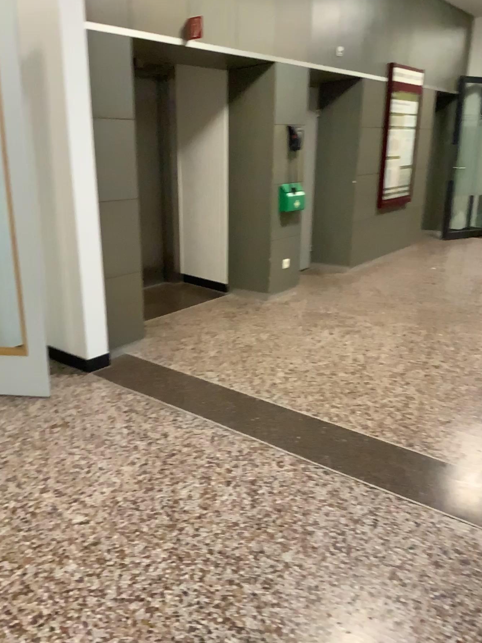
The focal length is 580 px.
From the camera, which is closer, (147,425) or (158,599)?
(158,599)

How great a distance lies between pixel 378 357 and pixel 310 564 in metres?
2.19

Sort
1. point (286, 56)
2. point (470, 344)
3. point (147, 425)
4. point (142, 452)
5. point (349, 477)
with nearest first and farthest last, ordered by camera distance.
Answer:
1. point (349, 477)
2. point (142, 452)
3. point (147, 425)
4. point (470, 344)
5. point (286, 56)

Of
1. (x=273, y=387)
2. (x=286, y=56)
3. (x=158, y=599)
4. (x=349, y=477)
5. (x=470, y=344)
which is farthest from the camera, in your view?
(x=286, y=56)

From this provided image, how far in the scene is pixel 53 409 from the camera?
328 cm

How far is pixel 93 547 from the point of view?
7.22 ft

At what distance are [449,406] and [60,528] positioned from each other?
223cm

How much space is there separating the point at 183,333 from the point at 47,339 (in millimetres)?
1018

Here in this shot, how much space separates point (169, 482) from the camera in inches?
103

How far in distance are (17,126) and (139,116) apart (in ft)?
2.71

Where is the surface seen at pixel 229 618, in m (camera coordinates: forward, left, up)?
(1.89, 0.04, -0.97)

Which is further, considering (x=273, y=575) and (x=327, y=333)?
(x=327, y=333)

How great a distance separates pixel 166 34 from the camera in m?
3.78

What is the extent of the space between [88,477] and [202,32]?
10.2ft

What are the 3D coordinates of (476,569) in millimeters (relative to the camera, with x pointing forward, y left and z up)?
(2101, -857, -903)

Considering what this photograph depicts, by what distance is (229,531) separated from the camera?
230 centimetres

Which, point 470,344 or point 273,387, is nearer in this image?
point 273,387

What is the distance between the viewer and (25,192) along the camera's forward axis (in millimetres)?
3499

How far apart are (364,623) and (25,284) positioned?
111 inches

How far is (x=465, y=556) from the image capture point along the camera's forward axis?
2.17 metres

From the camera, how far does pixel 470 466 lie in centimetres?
276

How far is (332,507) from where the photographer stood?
2.46m

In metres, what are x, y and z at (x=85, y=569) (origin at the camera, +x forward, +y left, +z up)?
(2.09, 0.56, -0.89)
